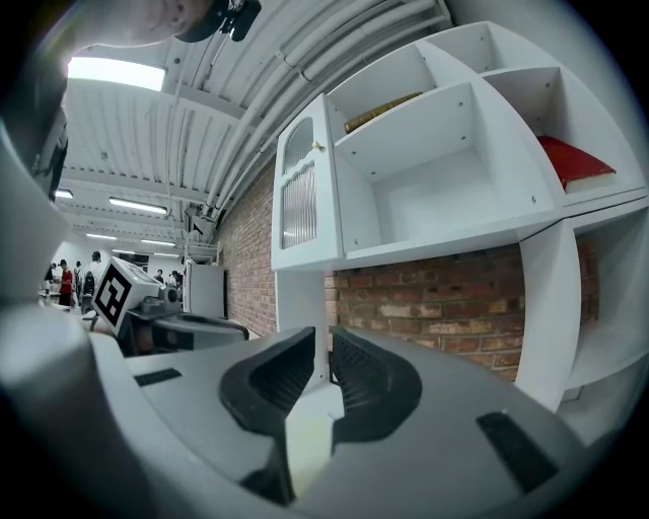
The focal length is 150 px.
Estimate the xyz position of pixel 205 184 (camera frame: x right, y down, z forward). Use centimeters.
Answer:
(-211.0, -124.3, 219.9)

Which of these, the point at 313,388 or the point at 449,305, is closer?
the point at 449,305

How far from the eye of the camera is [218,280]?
206.4 centimetres

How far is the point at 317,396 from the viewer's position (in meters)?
0.475

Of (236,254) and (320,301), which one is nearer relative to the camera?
(320,301)

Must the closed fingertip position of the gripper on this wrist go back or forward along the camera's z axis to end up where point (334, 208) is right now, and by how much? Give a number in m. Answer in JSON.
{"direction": "forward", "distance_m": 0.228}

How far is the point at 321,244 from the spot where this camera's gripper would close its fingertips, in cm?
25.4

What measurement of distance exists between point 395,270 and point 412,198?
256 millimetres

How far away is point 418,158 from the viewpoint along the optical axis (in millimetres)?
403

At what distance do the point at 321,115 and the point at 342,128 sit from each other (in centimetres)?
9.2

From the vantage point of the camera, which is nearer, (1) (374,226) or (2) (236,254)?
(1) (374,226)

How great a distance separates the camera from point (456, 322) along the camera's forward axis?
14.44 inches

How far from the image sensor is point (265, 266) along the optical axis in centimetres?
124.6

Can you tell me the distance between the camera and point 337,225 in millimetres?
330

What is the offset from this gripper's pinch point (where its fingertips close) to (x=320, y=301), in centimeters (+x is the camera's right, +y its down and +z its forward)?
(-0.5, 14.8, 53.3)

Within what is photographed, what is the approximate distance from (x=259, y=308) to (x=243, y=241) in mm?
867

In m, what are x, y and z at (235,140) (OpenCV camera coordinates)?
(-0.821, -1.067, 1.119)

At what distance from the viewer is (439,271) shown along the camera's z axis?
424mm

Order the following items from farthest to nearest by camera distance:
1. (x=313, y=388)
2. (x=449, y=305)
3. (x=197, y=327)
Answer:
(x=313, y=388)
(x=449, y=305)
(x=197, y=327)

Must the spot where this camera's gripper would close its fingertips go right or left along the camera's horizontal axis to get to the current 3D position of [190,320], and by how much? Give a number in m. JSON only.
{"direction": "left", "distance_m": 0.161}

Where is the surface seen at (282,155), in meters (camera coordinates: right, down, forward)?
(-0.171, -0.411, 0.561)

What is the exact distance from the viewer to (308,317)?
578 millimetres

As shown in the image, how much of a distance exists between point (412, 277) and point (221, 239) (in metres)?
3.342

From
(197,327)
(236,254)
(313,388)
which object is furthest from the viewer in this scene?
(236,254)

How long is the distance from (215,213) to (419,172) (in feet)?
10.163

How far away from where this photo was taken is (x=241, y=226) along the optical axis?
183.8 cm
